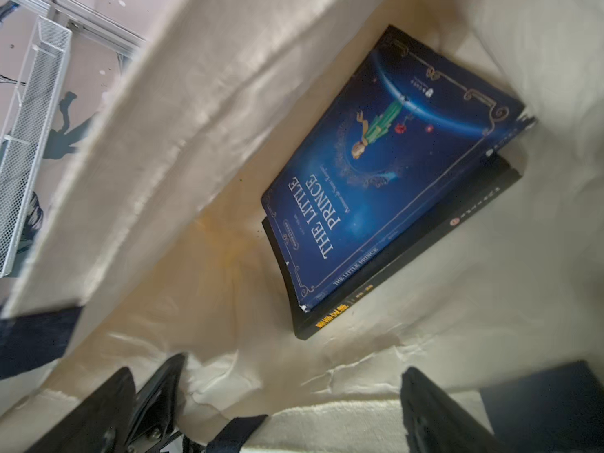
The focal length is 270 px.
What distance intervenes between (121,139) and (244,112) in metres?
0.040

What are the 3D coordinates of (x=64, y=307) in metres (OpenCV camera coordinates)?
(-0.097, 0.031, 0.101)

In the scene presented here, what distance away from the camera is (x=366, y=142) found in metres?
0.252

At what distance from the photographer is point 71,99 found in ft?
1.823

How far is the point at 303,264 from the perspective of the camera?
27.9 centimetres

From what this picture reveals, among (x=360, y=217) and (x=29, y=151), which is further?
(x=29, y=151)

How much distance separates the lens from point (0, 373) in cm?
9.1

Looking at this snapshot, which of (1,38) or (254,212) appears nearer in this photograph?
(254,212)

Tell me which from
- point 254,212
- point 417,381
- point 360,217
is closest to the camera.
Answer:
point 417,381

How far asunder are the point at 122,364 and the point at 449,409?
192 mm

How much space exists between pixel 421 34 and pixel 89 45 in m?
0.738

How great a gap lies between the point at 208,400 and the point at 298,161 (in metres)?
0.237

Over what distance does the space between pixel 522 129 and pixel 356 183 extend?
111 mm

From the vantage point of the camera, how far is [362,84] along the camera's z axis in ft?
0.872

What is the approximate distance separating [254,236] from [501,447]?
0.958 ft

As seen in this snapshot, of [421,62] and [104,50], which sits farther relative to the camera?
[104,50]

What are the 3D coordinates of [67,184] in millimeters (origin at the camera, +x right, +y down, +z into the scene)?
(-67, -11, 71)

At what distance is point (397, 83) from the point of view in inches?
9.39

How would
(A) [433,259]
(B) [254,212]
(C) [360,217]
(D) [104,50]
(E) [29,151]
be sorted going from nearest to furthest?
(A) [433,259]
(C) [360,217]
(B) [254,212]
(E) [29,151]
(D) [104,50]

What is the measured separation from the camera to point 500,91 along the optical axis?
18.1 centimetres

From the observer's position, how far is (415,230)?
21.0 cm

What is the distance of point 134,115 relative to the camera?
2.72 inches

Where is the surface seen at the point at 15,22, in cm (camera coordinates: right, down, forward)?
(-60.0, -40.0, 49.9)
